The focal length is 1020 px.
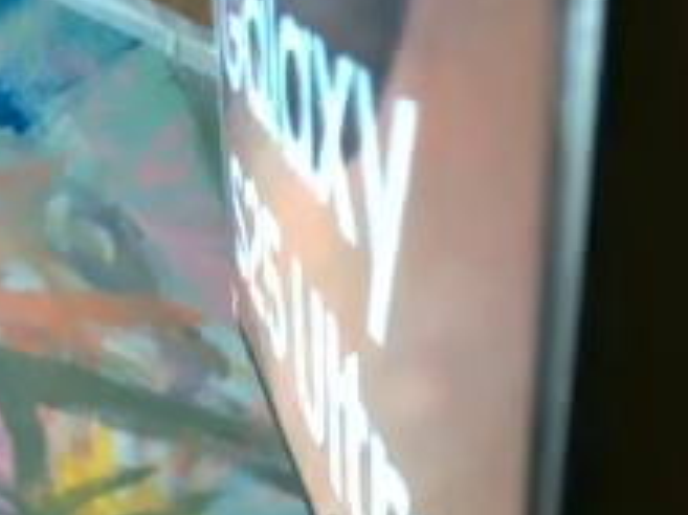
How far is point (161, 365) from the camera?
1087mm

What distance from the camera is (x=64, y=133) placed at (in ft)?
2.94

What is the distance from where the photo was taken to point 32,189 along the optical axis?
0.94 metres

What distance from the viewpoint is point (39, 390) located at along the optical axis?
3.741ft

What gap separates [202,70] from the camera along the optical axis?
837mm

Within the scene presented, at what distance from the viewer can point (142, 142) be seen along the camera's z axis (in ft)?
2.93

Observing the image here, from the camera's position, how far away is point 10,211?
3.164 feet

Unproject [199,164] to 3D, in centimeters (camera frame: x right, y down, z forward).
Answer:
(-12.6, -8.0, 90.1)

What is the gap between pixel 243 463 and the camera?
1.18 meters

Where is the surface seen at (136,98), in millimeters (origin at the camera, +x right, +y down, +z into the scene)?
(-174, -132, 863)

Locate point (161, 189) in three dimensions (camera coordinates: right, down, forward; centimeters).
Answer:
(-16.4, -6.0, 92.5)

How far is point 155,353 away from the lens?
3.520 ft
